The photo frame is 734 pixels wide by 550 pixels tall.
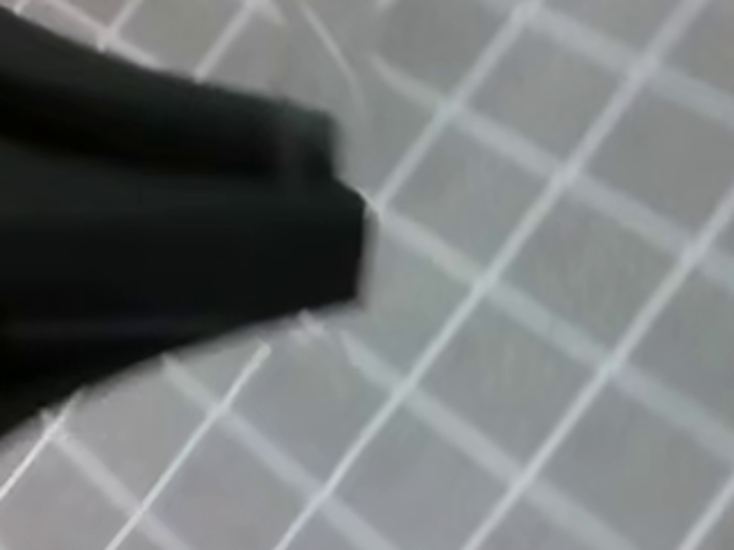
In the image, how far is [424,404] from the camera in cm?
38.8

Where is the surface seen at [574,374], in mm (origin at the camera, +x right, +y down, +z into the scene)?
(57, 27, 374)

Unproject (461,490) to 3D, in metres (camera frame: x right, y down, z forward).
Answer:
(0.026, 0.059, 0.373)

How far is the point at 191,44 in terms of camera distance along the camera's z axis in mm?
485

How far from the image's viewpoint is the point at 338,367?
40.6 cm

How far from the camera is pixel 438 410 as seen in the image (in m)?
0.386

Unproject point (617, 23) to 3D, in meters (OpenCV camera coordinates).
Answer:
(0.075, -0.075, 0.417)

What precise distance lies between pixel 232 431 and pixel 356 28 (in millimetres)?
141

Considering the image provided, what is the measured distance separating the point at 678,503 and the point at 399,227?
0.123 metres

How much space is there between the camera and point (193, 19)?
1.607ft

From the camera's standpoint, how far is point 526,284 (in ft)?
1.286

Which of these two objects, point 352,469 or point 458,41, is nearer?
point 352,469

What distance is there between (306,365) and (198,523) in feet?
0.186

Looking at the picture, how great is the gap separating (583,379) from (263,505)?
100 mm

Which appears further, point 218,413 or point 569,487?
point 218,413

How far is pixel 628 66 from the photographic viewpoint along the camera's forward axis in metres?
0.408

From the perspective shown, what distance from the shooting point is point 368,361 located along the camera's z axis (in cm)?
40.3

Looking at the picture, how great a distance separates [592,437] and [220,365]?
0.122m

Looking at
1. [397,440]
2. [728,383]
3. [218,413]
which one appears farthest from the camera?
[218,413]

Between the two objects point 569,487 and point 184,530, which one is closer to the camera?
point 569,487

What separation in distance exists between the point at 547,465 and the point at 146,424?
5.15 inches

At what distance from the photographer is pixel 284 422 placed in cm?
40.5

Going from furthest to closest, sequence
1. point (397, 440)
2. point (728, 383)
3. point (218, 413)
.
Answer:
point (218, 413), point (397, 440), point (728, 383)
